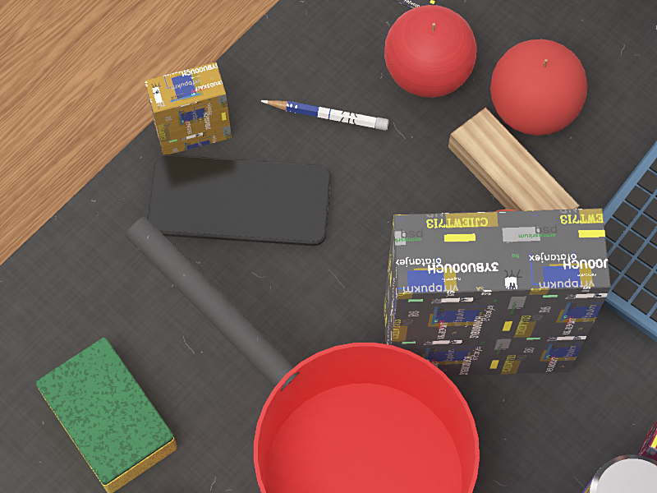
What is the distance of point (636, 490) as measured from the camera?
1.123m

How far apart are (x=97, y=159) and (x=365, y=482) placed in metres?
0.947

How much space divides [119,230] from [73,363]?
0.458 feet

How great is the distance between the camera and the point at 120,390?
1.237 metres

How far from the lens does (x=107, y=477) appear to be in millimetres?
1211

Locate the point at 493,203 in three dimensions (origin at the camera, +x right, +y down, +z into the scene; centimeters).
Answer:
(14.3, -3.7, 134.0)

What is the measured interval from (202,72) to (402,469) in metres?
0.368

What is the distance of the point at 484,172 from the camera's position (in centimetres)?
132.3

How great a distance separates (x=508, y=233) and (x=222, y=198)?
316mm

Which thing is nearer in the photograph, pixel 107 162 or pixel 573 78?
pixel 573 78

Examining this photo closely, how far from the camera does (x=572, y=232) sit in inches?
43.63

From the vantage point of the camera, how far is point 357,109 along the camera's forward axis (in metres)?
1.373

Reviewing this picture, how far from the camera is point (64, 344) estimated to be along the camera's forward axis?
1291mm

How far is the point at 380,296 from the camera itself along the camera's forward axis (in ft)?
4.291

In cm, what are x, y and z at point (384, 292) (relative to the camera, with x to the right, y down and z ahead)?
(4.8, 3.9, 130.9)

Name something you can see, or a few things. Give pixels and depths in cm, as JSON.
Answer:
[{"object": "sponge", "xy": [107, 415], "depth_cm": 122.9}, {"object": "box", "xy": [189, 108], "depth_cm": 128.8}]

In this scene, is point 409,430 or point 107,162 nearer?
point 409,430

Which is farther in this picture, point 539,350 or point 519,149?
point 519,149
